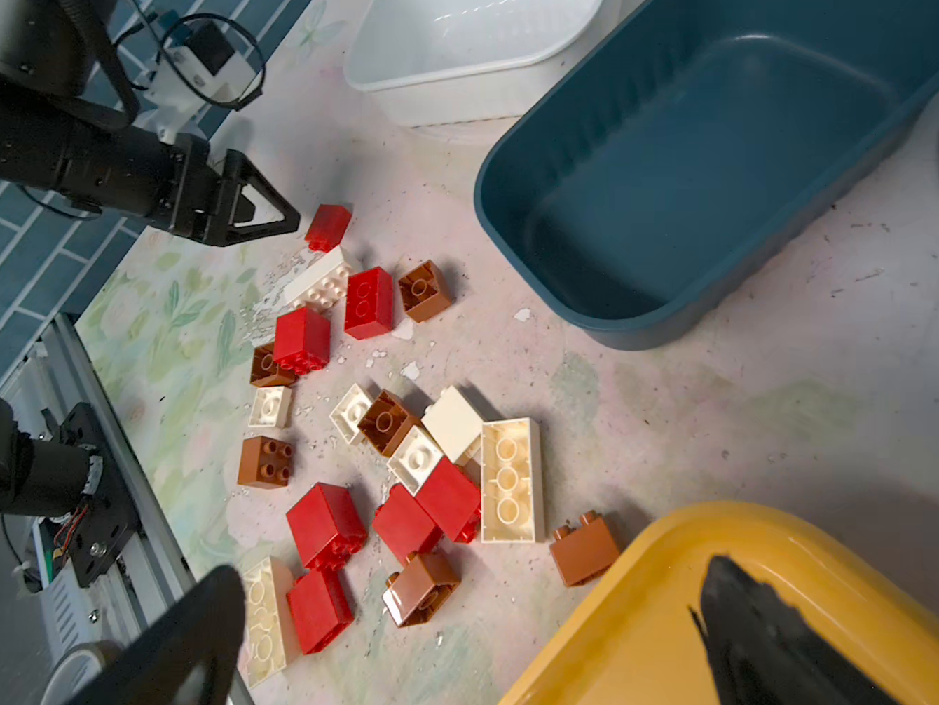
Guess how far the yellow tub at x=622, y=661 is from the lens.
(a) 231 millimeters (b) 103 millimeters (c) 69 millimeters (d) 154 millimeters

(a) 231 millimeters

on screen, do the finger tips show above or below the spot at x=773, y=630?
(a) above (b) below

(a) above

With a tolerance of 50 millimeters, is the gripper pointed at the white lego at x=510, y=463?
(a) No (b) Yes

(a) No

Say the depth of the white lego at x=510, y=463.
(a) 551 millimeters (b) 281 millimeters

(b) 281 millimeters

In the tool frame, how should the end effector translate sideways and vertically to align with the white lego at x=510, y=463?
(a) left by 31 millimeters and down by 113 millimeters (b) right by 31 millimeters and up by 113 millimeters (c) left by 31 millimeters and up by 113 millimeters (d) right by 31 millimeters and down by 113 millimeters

(d) right by 31 millimeters and down by 113 millimeters

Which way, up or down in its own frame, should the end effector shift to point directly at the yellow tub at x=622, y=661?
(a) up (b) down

(b) down

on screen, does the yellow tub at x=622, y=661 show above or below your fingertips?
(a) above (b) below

(b) below

